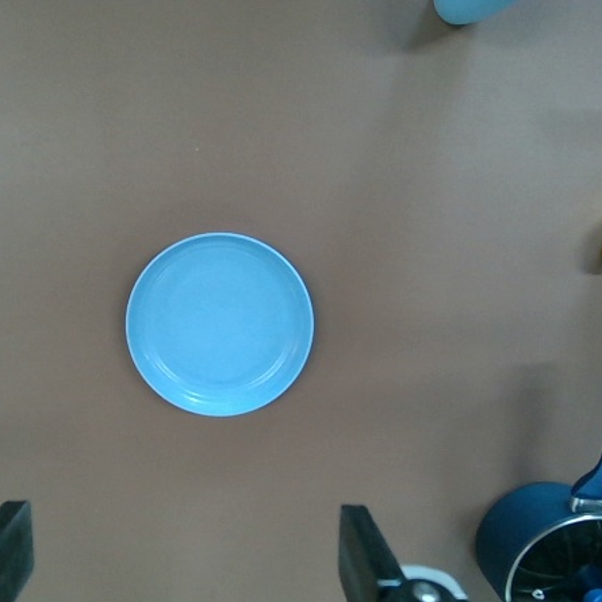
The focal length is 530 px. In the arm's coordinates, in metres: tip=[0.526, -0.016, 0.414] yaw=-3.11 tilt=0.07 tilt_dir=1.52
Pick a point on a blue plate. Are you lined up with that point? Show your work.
Blue plate: pixel (219, 321)
Going straight down, the gripper lands at: (213, 310)
Error right in the image ≈ 0.007 m
Error up in the image ≈ -0.012 m
Image right, in the arm's axes = (cos(yaw), sin(yaw)) = (cos(-3.11), sin(-3.11)) = (-1.000, -0.032)
Image up, in the arm's axes = (-sin(yaw), cos(yaw)) = (0.032, -1.000)
Move = error right · image right + error up · image up = 0.007 · (-1.000, -0.032) + (-0.012) · (0.032, -1.000) = (-0.007, 0.012) m
Target = tip + move = (0.526, -0.016) + (-0.007, 0.012) = (0.519, -0.004) m
Distance to move = √((-0.007)² + 0.012²) = 0.014 m
Lined up (within 0.02 m)? 0.014 < 0.02, so yes
